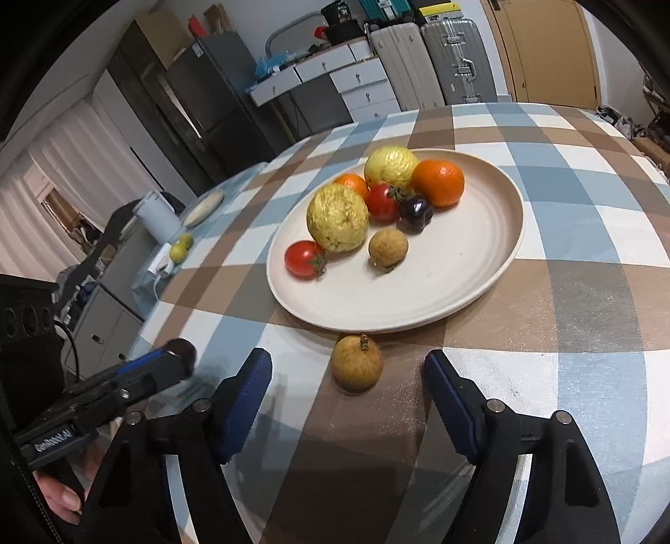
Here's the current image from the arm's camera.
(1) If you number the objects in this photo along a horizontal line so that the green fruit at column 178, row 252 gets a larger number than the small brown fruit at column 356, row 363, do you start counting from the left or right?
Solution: right
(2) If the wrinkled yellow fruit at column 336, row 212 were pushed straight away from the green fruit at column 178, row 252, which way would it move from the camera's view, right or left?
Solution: right
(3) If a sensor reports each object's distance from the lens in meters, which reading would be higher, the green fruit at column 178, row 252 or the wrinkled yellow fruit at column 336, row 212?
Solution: the green fruit
